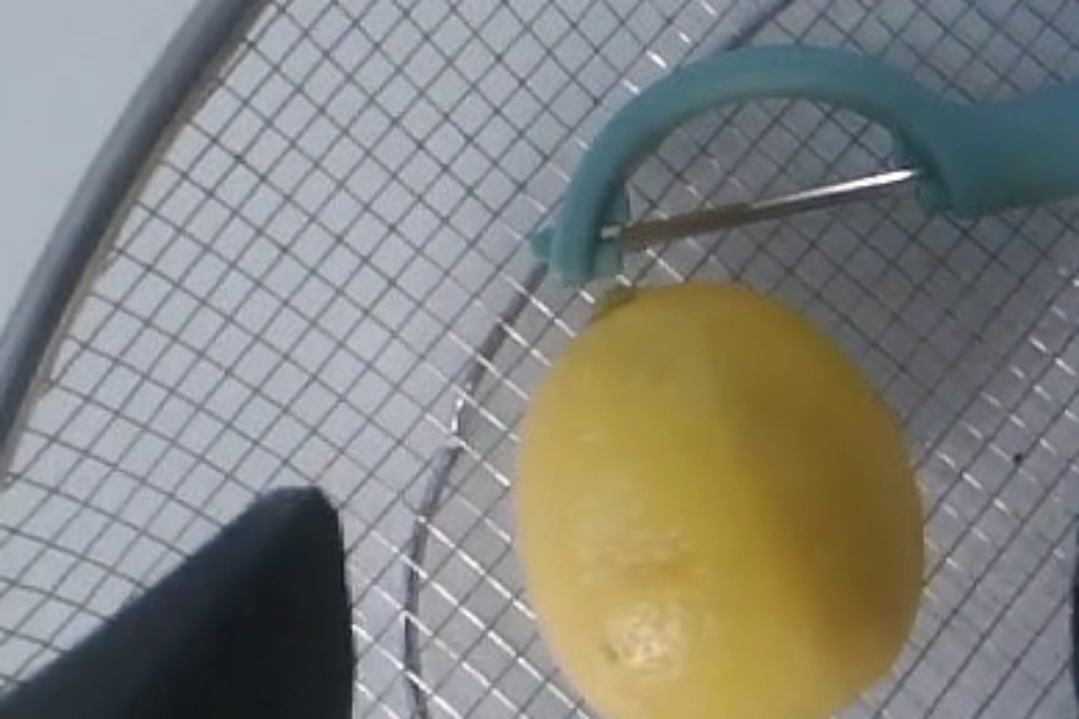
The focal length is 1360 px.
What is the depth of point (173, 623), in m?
0.091
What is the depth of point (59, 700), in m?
0.082
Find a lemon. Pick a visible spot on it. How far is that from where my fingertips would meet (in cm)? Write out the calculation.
Where the fingertips would meet: pixel (713, 583), depth ≈ 12.0 cm
Lemon: pixel (714, 481), depth ≈ 17.4 cm
Ahead = object depth - fingertip depth = 17.4 - 12.0 = 5.4 cm
Right of the fingertips ≈ 0.1 cm
Down from the fingertips ≈ 0.2 cm
Total distance = sqrt(ahead^2 + right^2 + down^2) = sqrt(5.4^2 + 0.1^2 + 0.2^2) = 5.4 cm
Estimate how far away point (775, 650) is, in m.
0.173
